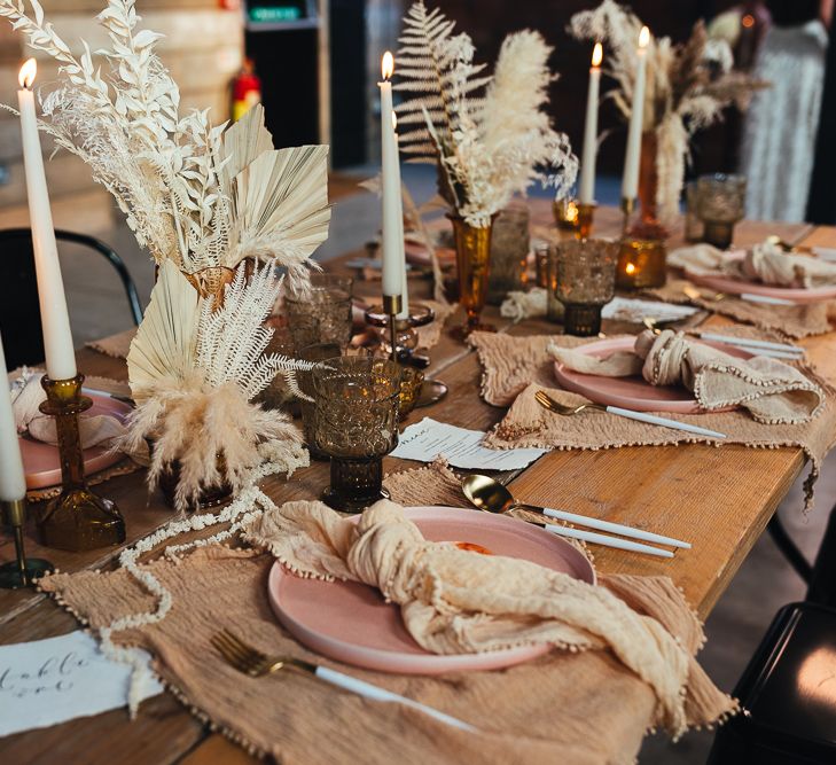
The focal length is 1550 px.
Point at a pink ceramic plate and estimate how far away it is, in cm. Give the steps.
Pixel: (382, 622)
Opposite edges: (293, 633), (577, 551)
Apparent size = √((577 - 293)² + (633 - 551)²) = 296 px
True size ≈ 23.2 cm
Depth = focal length · true size / apparent size = 1550 · 23.2 / 296 = 121.5 cm
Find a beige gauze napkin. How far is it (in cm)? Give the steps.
Pixel: (482, 596)
Opposite edges: (258, 517), (733, 703)
Apparent size = √((733 - 258)² + (703 - 517)²) = 510 px
True size ≈ 38.8 cm
Depth = focal length · true size / apparent size = 1550 · 38.8 / 510 = 117.9 cm
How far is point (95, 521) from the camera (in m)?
1.350
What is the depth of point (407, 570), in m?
1.201
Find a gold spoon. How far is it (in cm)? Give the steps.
Pixel: (506, 502)
Opposite edges: (462, 486), (689, 546)
Apparent size = √((689 - 462)² + (546 - 486)²) = 235 px
True size ≈ 21.5 cm
Depth = focal length · true size / apparent size = 1550 · 21.5 / 235 = 141.8 cm
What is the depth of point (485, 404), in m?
1.731
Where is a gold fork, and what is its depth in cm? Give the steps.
Pixel: (325, 673)
Opposite edges: (210, 641), (476, 728)
Apparent size = √((476 - 210)² + (728 - 641)²) = 280 px
True size ≈ 20.6 cm
Depth = focal length · true size / apparent size = 1550 · 20.6 / 280 = 114.0 cm
